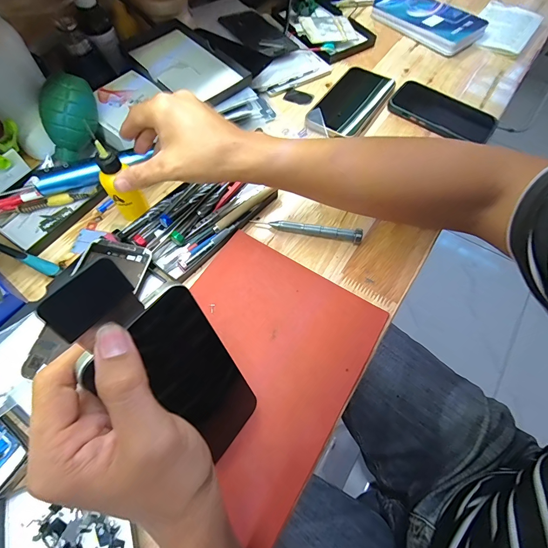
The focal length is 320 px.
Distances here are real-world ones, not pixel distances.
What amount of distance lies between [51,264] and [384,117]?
501mm

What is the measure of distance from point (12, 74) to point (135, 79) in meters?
0.15

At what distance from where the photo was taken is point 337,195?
12.56 inches

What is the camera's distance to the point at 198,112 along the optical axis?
0.30 m

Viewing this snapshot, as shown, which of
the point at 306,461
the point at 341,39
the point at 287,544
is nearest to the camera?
the point at 306,461

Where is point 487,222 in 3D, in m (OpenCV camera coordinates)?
(0.194, -0.046, 0.301)

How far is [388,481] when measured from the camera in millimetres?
452

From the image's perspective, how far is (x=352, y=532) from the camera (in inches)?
14.94

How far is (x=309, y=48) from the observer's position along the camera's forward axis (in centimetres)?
56.1

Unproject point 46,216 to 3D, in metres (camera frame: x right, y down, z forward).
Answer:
(-0.285, -0.071, 0.399)

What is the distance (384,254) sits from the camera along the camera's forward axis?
382mm

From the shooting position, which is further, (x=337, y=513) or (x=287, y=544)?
(x=337, y=513)

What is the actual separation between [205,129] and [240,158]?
4.0 centimetres

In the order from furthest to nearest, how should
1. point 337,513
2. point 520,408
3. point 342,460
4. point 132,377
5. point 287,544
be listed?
point 520,408, point 342,460, point 337,513, point 287,544, point 132,377

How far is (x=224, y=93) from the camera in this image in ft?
1.49

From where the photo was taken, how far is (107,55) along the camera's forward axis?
473mm

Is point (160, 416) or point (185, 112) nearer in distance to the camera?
point (160, 416)

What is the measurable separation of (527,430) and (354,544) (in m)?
0.99

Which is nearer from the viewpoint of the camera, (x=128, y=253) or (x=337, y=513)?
(x=128, y=253)

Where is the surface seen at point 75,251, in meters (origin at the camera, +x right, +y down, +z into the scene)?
(-0.236, -0.027, 0.379)

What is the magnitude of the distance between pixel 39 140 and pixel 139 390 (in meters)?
0.42

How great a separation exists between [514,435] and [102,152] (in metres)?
0.59

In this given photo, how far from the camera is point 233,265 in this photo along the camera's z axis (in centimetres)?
36.3
